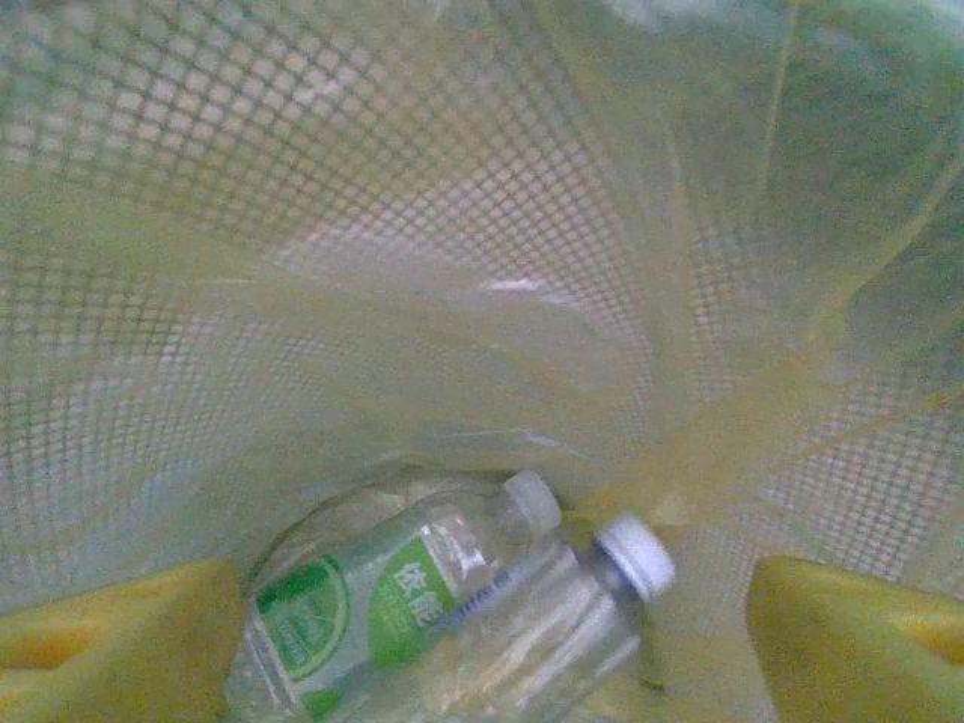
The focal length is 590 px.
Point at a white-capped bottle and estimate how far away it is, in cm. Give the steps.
Pixel: (359, 603)
Opposite edges: (260, 671), (544, 483)
Apparent size = √((544 - 260)² + (671 - 483)²) = 341 px
Physical size ≈ 14.2 cm
Distance from the camera = focal length × physical size / apparent size = 590 × 14.2 / 341 = 24.6 cm
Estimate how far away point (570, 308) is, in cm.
14.2
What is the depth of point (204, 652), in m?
0.082
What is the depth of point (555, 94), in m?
0.083
